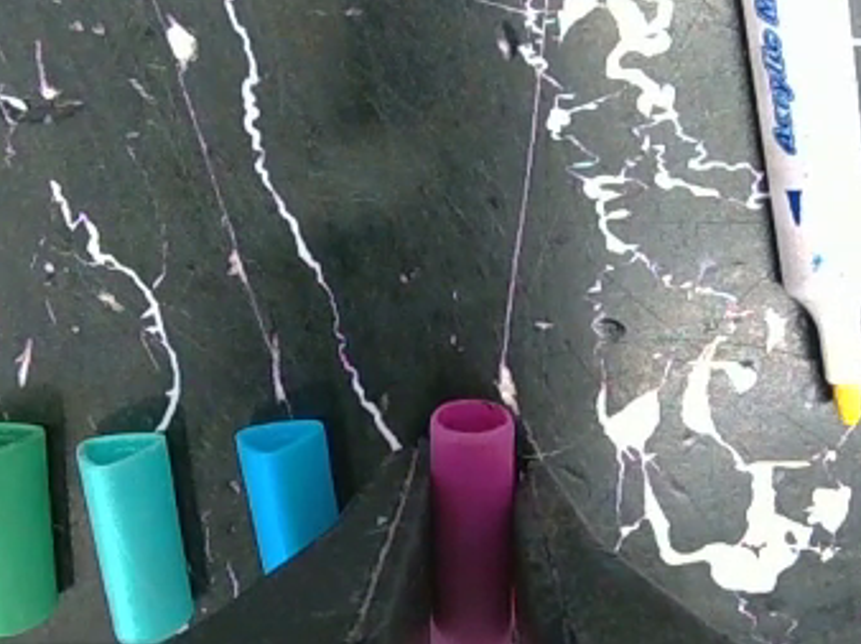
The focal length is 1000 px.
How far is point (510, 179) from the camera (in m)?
0.138
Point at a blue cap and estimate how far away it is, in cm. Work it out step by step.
Position in the image: (284, 459)
Opposite edges: (250, 501), (333, 484)
Span in pixels = √((333 - 250)² + (501 - 484)²) = 85 px
Actual span ≈ 1.2 cm
Distance from the camera = focal length × actual span / span in pixels = 1000 × 1.2 / 85 = 14.1 cm
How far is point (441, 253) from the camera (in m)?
0.141
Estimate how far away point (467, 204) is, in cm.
13.9
